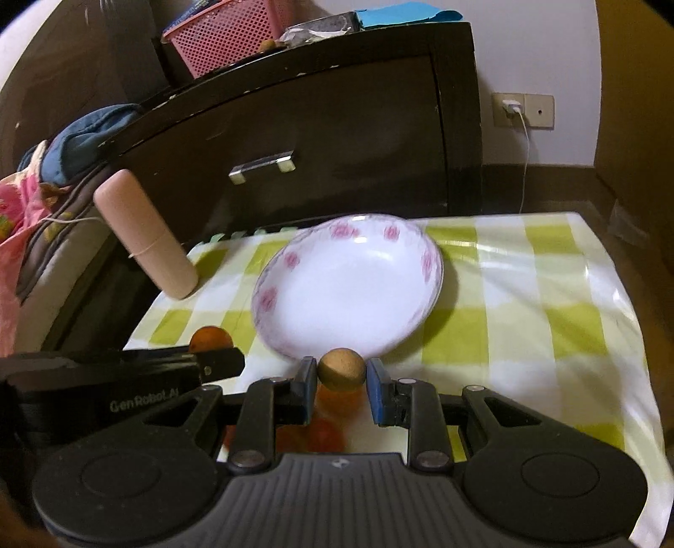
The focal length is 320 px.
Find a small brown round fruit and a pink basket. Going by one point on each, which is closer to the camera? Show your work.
Small brown round fruit: at (340, 368), depth ≈ 13.9 cm
Pink basket: at (214, 38), depth ≈ 41.4 cm
Comparison: 13.9 < 41.4
Answer: small brown round fruit
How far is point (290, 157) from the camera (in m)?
0.355
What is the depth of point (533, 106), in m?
0.561
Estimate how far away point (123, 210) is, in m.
0.290
